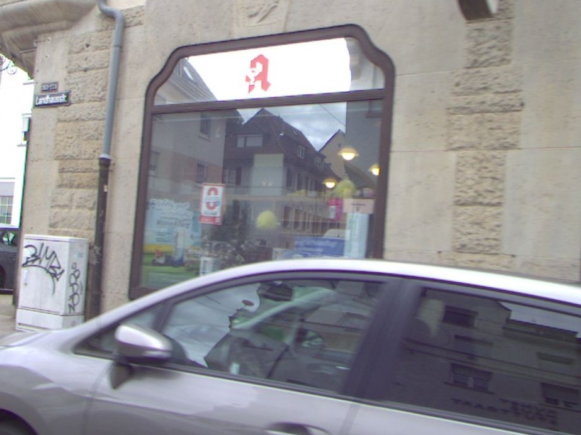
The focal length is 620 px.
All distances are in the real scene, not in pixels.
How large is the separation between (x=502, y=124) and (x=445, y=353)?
287 cm

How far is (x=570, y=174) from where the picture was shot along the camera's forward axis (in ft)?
16.8

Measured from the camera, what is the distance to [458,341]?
2.80 m

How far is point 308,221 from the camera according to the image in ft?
22.6

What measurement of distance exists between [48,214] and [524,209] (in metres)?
5.64

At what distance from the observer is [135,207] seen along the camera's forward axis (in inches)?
280

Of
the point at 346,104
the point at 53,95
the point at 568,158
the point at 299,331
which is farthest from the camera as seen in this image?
the point at 53,95

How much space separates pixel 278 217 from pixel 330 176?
466cm

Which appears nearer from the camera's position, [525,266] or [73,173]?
[525,266]

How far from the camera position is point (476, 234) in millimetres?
5331

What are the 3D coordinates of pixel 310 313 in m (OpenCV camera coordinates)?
(0.11, 0.56, 3.73)

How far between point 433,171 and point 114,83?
389 cm

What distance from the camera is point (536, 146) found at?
523 cm

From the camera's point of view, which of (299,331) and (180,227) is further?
(180,227)

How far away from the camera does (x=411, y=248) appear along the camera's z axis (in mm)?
5590

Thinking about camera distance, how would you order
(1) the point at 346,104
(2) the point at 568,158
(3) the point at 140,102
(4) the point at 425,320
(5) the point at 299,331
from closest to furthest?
1. (4) the point at 425,320
2. (5) the point at 299,331
3. (2) the point at 568,158
4. (1) the point at 346,104
5. (3) the point at 140,102

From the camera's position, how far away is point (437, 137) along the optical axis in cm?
560

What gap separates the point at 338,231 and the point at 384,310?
456 cm

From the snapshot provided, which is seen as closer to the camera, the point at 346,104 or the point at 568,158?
the point at 568,158

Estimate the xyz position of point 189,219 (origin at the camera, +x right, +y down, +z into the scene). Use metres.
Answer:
(-1.20, 0.02, 7.29)

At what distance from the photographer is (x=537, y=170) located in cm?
521

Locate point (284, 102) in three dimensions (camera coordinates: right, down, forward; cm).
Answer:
(-7, -112, 637)

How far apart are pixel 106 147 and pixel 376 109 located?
320 cm
